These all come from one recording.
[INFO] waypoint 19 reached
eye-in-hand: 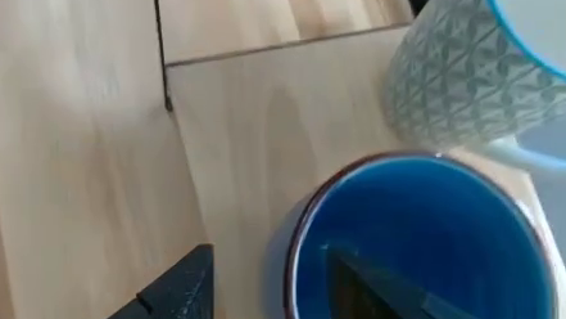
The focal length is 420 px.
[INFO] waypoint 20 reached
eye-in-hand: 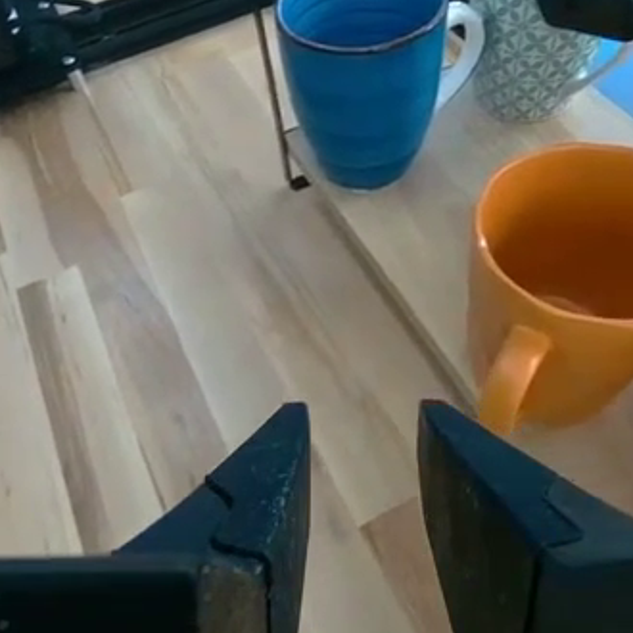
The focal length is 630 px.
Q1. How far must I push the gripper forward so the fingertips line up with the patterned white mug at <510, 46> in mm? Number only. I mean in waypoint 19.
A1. 61

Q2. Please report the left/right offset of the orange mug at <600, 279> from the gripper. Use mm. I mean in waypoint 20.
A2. right by 123

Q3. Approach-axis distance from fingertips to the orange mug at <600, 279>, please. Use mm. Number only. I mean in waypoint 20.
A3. 177

